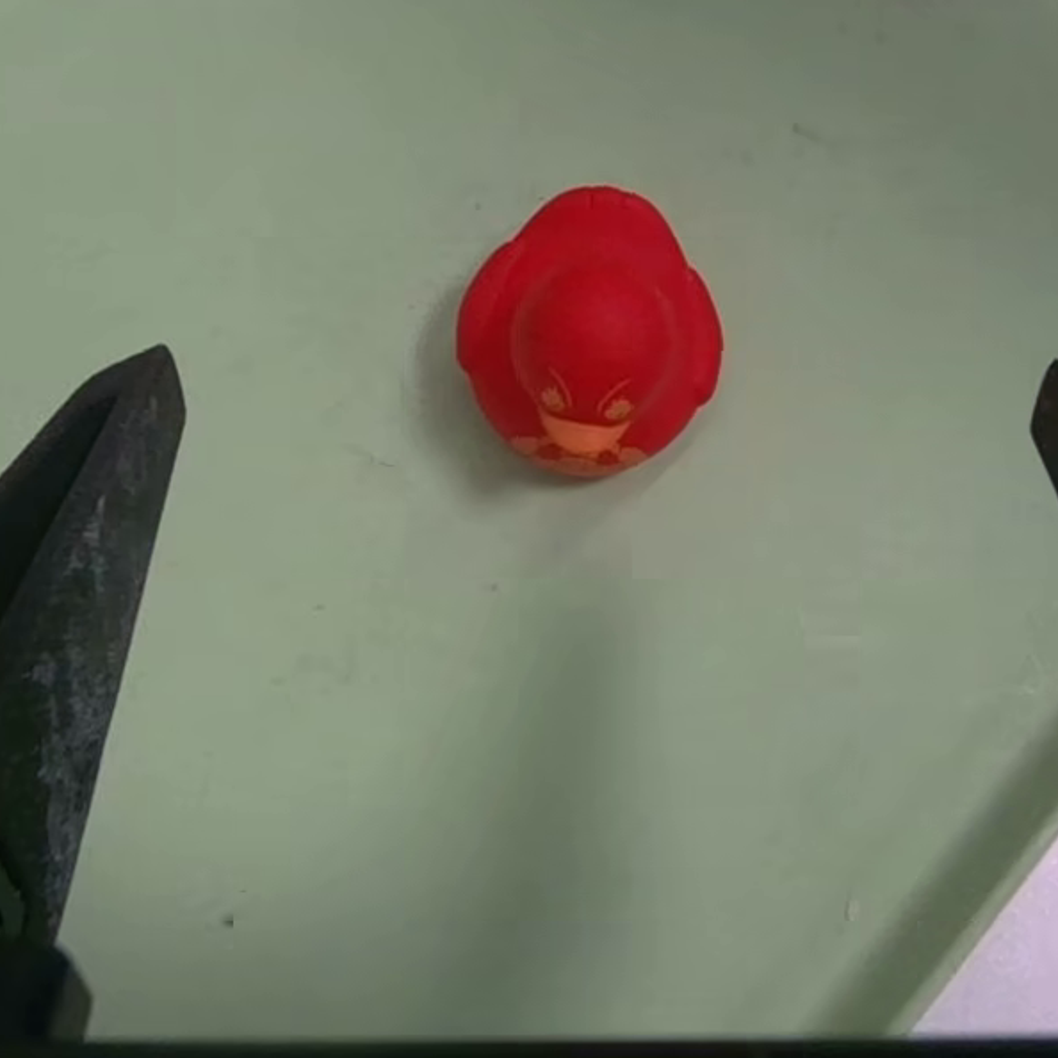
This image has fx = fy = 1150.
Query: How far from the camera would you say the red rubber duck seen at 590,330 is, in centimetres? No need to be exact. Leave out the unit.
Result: 17
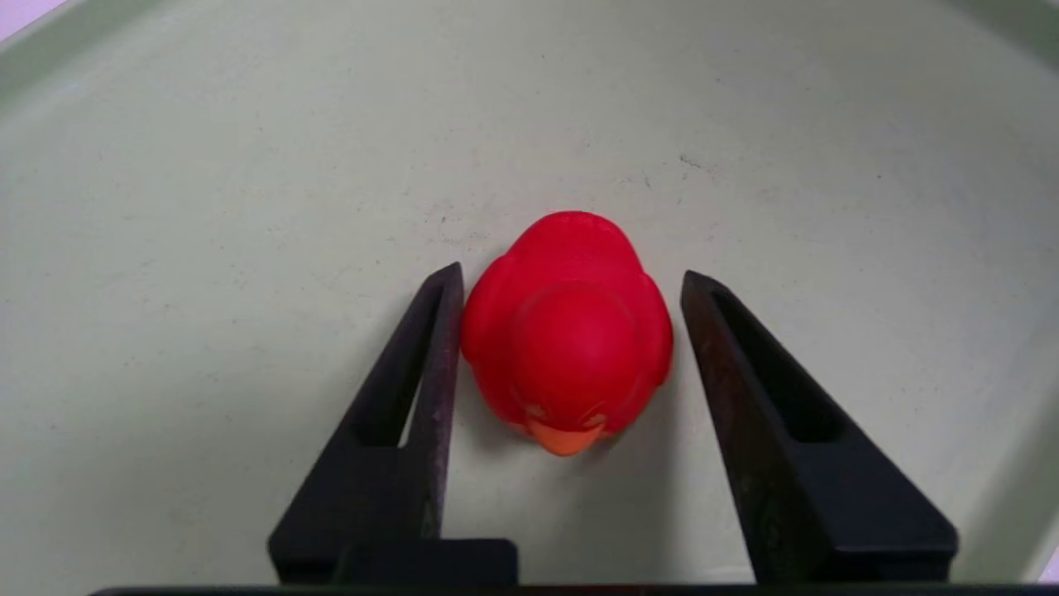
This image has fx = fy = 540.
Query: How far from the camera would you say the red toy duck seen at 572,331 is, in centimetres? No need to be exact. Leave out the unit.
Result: 10
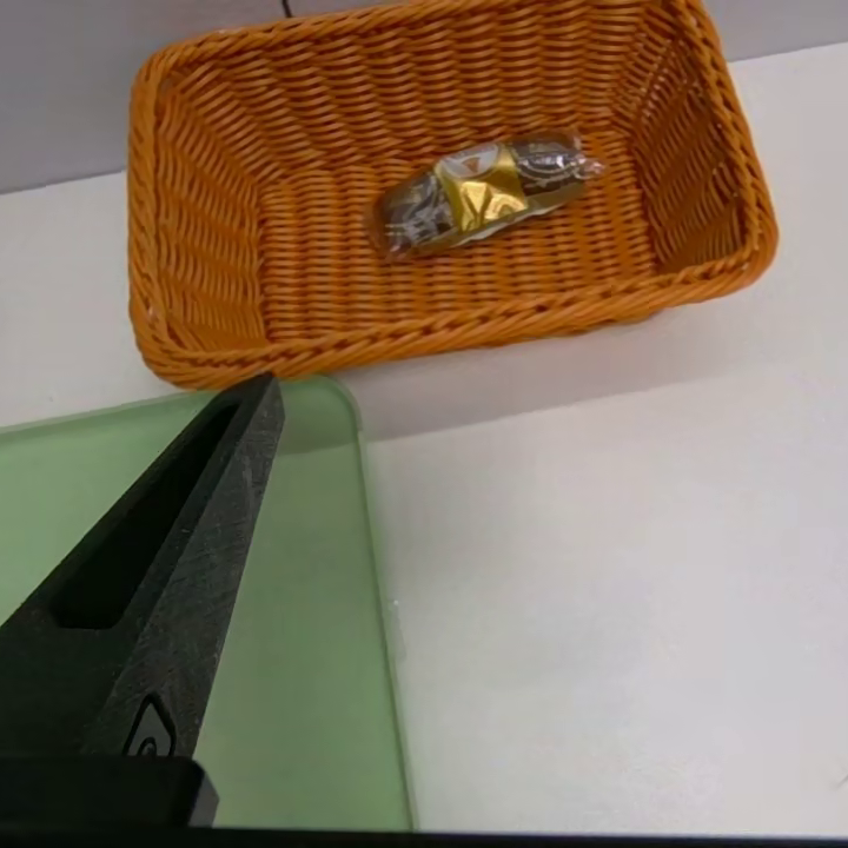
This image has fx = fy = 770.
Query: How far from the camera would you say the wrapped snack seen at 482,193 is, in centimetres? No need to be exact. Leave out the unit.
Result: 42
